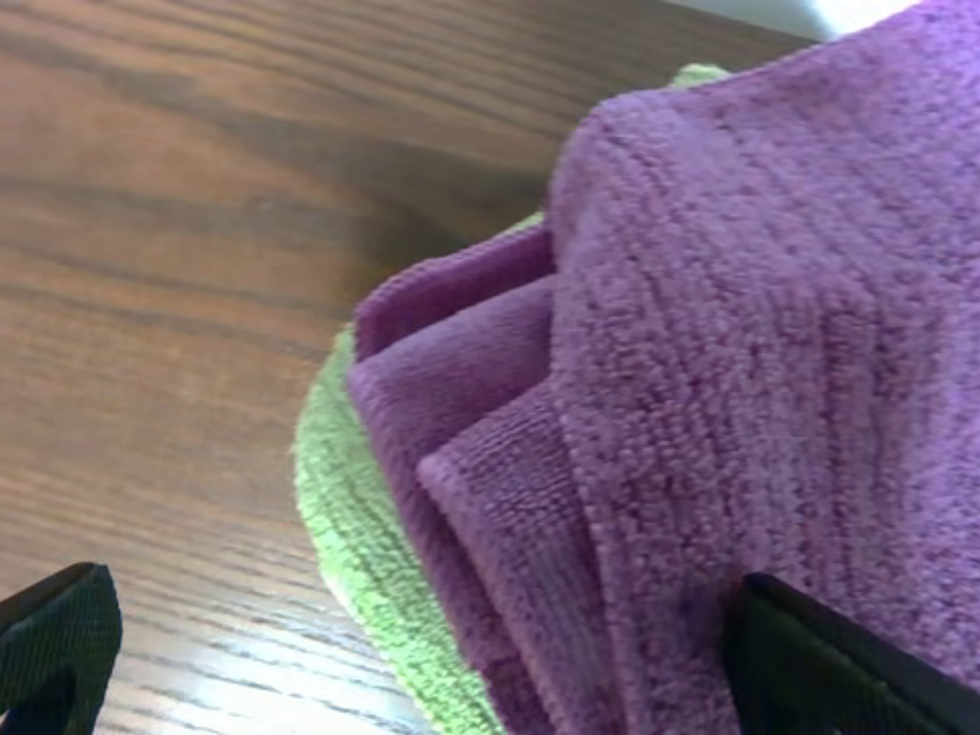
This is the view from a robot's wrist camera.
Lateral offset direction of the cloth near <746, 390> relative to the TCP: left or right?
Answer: My answer: right.
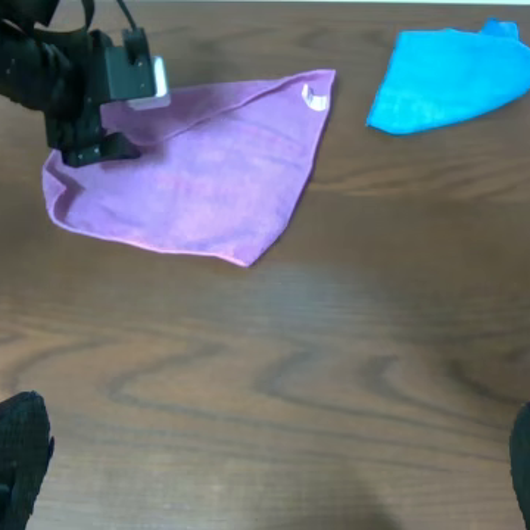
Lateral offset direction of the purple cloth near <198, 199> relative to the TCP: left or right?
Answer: My answer: left.
